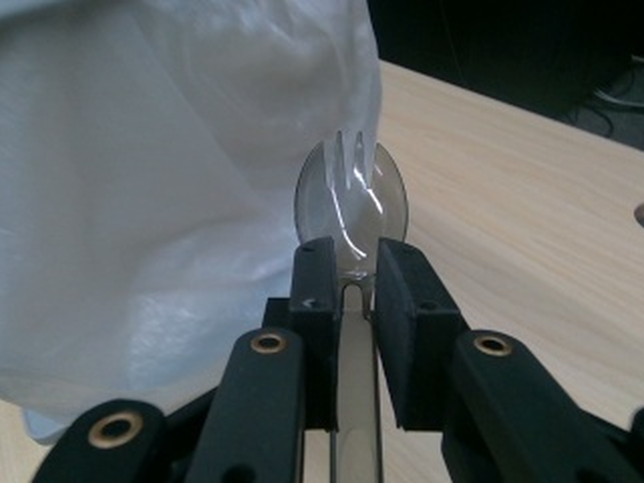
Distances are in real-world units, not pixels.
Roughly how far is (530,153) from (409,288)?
16.17 inches

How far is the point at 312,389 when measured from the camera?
77 millimetres

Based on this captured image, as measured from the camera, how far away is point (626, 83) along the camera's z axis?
1.76 metres

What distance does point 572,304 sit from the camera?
0.31 m

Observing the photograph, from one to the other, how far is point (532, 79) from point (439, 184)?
1.34m

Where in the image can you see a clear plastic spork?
[351,202]

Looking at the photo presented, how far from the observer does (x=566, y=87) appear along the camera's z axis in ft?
5.09

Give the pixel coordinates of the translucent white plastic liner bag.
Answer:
(87,202)

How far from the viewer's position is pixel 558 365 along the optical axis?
278 mm

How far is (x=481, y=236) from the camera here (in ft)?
1.18

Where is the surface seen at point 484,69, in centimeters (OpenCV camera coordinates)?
(57.8, -61.5, 157.0)

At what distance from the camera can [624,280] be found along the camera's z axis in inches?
12.49

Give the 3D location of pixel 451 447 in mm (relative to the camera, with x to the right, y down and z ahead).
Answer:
(21, 34, 73)

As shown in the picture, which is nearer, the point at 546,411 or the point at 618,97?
the point at 546,411

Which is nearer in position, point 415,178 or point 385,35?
point 415,178

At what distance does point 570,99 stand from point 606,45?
21.7 centimetres

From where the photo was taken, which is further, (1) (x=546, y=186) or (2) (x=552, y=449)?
(1) (x=546, y=186)

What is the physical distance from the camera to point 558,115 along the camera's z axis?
162.1 cm
